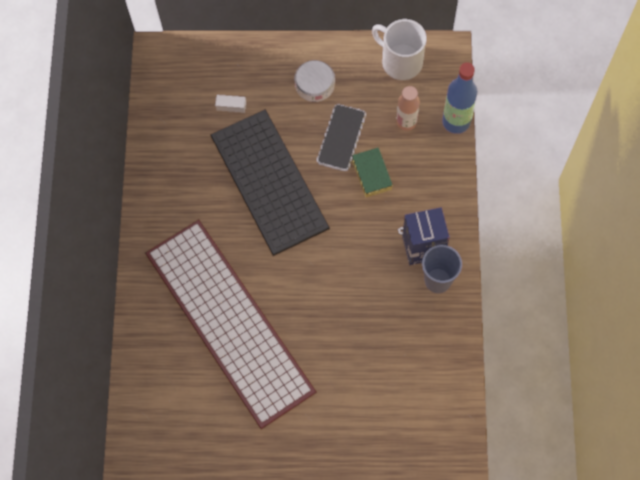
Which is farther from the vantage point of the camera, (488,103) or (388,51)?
(488,103)

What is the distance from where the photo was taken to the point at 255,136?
2525 millimetres

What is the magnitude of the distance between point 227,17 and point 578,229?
41.83 inches

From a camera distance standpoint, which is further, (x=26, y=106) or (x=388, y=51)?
(x=26, y=106)

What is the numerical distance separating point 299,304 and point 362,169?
0.310 m

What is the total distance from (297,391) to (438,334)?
0.993ft

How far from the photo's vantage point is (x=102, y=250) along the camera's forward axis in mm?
2294

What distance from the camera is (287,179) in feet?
8.171

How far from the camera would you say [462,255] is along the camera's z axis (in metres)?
2.446

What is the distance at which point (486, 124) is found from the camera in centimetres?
349.5

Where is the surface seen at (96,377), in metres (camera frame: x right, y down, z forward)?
(-0.415, 0.255, 2.241)

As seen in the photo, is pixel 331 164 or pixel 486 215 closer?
pixel 331 164

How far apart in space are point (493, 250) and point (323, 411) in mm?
1167

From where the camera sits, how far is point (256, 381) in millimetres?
2348

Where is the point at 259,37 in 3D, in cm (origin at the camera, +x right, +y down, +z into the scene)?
(-13.2, -44.0, 262.3)

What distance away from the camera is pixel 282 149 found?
2.517 meters

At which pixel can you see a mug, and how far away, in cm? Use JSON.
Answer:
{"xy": [402, 48], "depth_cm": 260.3}

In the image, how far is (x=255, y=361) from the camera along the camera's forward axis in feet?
7.759
